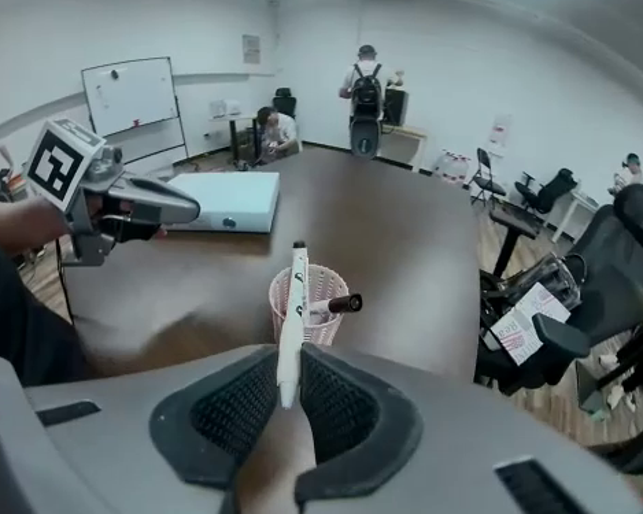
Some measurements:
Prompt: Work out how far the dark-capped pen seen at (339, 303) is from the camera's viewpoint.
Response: 7.8 in

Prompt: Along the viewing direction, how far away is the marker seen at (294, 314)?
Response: 5.2 in

